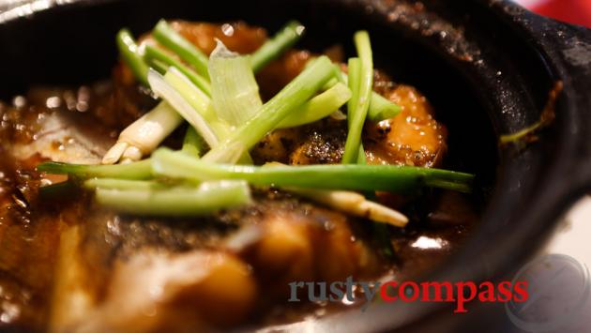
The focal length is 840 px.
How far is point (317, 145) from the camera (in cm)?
23.2
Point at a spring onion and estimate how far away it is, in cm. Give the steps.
Location: (312, 174)
Endpoints: (152, 165), (470, 182)
Span in pixels = sqrt((470 - 152)^2 + (182 - 165)^2) = 318 px
Real span ≈ 8.0 cm
Distance = focal length * real span / span in pixels = 840 * 8.0 / 318 = 21.1 cm
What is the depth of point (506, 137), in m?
0.23
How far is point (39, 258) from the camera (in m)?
0.23
